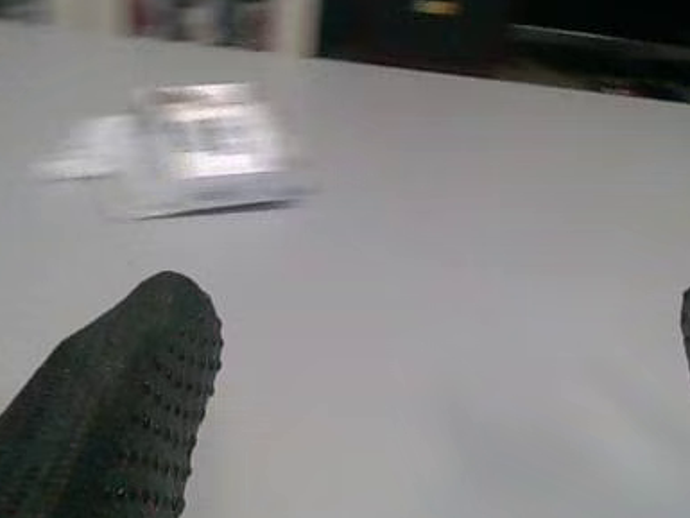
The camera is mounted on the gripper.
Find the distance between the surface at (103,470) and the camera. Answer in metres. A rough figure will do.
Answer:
It's 0.07 metres away.
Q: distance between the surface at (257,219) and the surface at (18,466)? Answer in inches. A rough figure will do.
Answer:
15 inches or so.
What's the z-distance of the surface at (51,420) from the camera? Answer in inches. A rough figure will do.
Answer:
I'd estimate 3 inches.
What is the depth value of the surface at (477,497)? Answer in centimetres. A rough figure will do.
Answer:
About 26 centimetres from the camera.
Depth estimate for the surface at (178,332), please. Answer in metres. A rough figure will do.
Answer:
It's roughly 0.09 metres from the lens.
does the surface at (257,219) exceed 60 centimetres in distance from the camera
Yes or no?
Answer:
no
